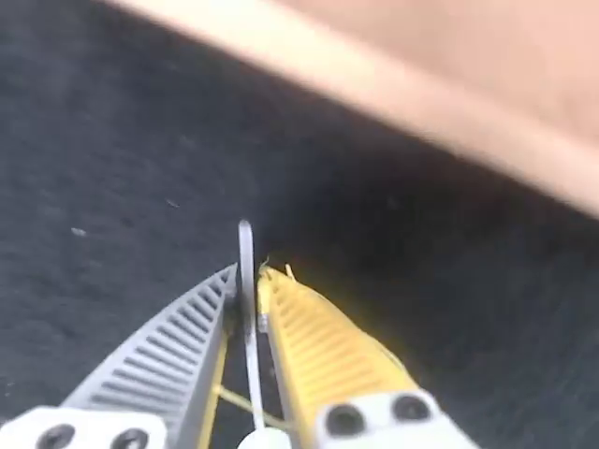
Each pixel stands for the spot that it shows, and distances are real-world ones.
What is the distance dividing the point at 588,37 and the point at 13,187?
16.1cm

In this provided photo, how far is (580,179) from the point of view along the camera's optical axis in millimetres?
125

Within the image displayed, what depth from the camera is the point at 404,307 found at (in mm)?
144

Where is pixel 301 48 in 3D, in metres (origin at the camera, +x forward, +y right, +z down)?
(0.109, 0.003, -0.044)

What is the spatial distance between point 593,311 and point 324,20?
0.436 feet

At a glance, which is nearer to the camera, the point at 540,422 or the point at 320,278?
the point at 320,278

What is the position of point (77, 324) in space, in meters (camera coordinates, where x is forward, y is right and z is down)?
(0.143, -0.071, 0.034)

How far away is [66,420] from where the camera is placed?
0.233 feet

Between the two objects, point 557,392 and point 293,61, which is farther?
point 557,392

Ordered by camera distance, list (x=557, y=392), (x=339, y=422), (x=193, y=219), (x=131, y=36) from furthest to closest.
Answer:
(x=557, y=392) > (x=193, y=219) > (x=131, y=36) > (x=339, y=422)

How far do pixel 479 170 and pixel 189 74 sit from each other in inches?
3.38

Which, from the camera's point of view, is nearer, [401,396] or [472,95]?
[401,396]

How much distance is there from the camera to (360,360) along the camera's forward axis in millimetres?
94

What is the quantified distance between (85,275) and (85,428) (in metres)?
0.075

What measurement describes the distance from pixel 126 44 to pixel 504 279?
5.22 inches

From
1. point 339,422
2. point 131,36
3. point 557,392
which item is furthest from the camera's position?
point 557,392

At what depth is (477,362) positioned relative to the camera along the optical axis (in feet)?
0.508

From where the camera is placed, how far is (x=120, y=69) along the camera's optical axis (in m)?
0.110

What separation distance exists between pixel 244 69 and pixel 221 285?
59 mm

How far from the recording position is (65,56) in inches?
4.28

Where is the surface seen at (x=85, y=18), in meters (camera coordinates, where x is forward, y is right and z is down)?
(0.105, -0.050, -0.050)

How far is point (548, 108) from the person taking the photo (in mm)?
117

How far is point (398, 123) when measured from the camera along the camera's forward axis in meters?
0.118
